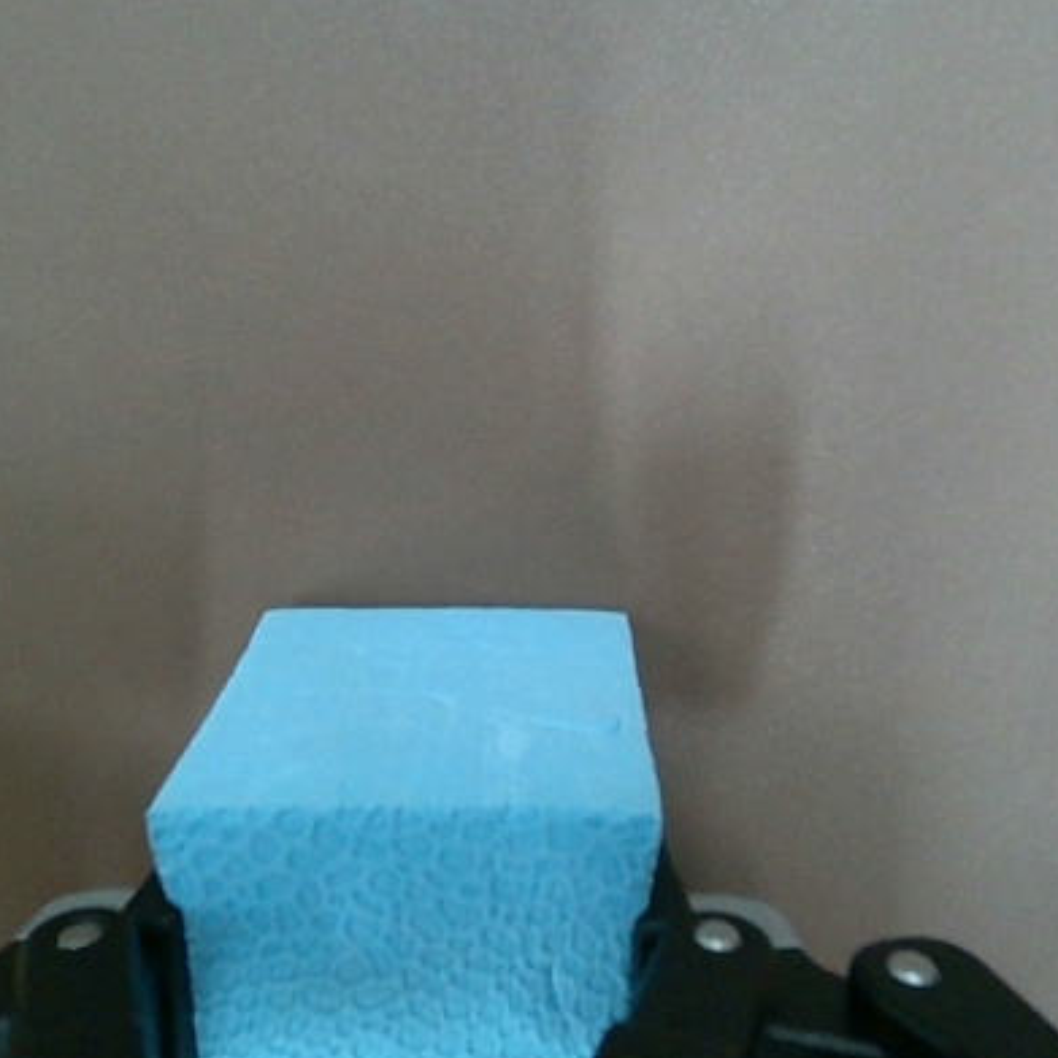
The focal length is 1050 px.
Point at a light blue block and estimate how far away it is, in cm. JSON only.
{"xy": [407, 823], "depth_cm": 11.6}
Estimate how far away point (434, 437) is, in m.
0.17
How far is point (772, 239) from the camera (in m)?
0.16
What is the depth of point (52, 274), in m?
0.17
